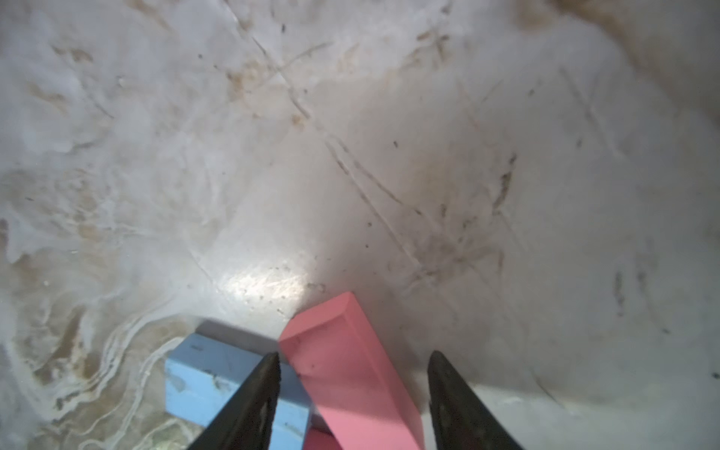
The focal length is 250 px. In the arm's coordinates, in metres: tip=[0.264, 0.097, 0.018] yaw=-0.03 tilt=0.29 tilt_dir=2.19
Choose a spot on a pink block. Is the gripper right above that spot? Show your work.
Pink block: pixel (333, 350)
Spot straight below the gripper: (356, 366)
Offset right in the picture ≈ -0.006 m
Offset up in the picture ≈ 0.013 m
Picture right, in the arm's axes = (cos(yaw), sin(yaw)) = (cos(-0.03), sin(-0.03)) = (1.000, -0.030)
Picture up, in the arm's axes = (-sin(yaw), cos(yaw)) = (0.030, 1.000)
Move = offset right × picture right + offset up × picture up = -0.006 × (1.000, -0.030) + 0.013 × (0.030, 1.000) = (-0.006, 0.013) m
New position = tip + move = (0.264, 0.097) + (-0.006, 0.013) = (0.258, 0.110) m
Distance to move = √((-0.006)² + 0.013²) = 0.014 m
Lined up (within 0.02 m)? 0.014 < 0.02, so yes
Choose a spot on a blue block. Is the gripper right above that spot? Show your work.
Blue block: pixel (208, 368)
Spot straight below the gripper: (356, 366)
Offset right in the picture ≈ -0.057 m
Offset up in the picture ≈ -0.004 m
Picture right, in the arm's axes = (cos(yaw), sin(yaw)) = (cos(-0.03), sin(-0.03)) = (1.000, -0.030)
Picture up, in the arm's axes = (-sin(yaw), cos(yaw)) = (0.030, 1.000)
Move = offset right × picture right + offset up × picture up = -0.057 × (1.000, -0.030) + (-0.004) × (0.030, 1.000) = (-0.057, -0.002) m
New position = tip + move = (0.264, 0.097) + (-0.057, -0.002) = (0.207, 0.095) m
Distance to move = √((-0.057)² + (-0.002)²) = 0.057 m
Lined up (within 0.02 m)? 0.057 ≥ 0.02, so no
